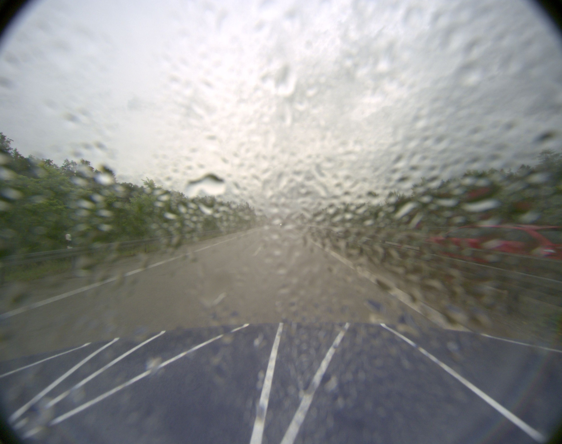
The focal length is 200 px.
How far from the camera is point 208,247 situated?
534 inches

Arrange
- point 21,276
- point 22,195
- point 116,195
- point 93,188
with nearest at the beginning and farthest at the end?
point 21,276, point 22,195, point 116,195, point 93,188

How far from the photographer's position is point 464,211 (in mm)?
21115

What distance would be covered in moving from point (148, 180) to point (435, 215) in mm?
32267

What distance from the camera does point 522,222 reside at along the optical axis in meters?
15.9

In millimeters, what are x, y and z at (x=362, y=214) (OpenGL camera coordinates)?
(19603, 2470, -48314)

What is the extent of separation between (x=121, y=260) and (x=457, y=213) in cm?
2941

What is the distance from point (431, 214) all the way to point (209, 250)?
26.4 metres

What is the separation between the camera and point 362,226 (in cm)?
4171

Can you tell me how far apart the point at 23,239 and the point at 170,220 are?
10295 millimetres

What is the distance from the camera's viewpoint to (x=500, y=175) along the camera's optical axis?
17.9 metres

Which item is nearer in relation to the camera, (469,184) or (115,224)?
(115,224)

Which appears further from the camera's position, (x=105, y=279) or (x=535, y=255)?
(x=105, y=279)

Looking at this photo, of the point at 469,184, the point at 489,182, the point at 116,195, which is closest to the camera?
the point at 116,195

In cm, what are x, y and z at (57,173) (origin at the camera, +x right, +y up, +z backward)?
(-1152, 262, -1015)

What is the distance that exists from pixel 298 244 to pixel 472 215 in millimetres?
20200

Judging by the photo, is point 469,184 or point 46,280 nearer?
point 46,280

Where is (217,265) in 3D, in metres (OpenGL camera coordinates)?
(-2.56, -1.62, -7.85)

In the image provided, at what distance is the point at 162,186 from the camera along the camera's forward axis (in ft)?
61.7

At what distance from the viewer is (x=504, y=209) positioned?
678 inches

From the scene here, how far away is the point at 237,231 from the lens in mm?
35908

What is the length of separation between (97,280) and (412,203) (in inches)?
1429

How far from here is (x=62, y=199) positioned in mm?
10638
